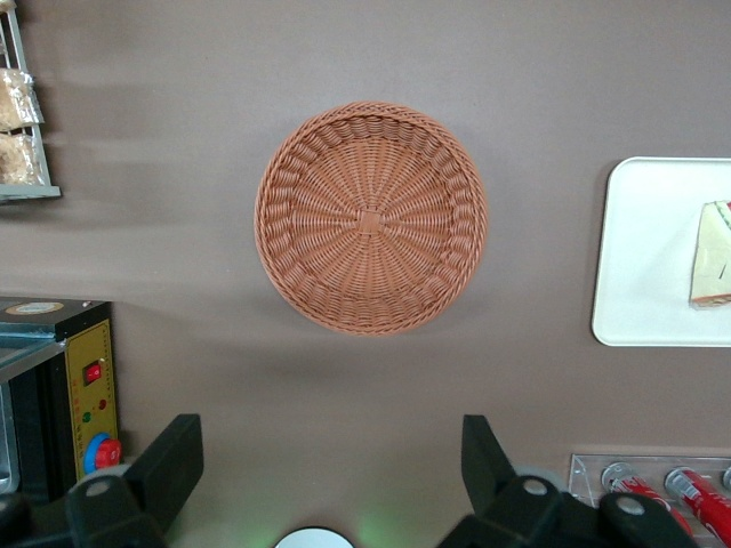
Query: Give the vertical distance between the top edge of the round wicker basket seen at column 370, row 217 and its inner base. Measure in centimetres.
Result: 4.6 centimeters.
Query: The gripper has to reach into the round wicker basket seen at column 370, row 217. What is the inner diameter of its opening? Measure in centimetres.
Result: 27.8 centimeters.
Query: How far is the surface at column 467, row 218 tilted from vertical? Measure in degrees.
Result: 33°.
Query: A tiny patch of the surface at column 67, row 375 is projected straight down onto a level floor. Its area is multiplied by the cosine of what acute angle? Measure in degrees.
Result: 83°.
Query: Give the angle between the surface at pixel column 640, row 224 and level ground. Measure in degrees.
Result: 0°.
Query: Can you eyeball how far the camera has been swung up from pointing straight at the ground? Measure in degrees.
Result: 10°.
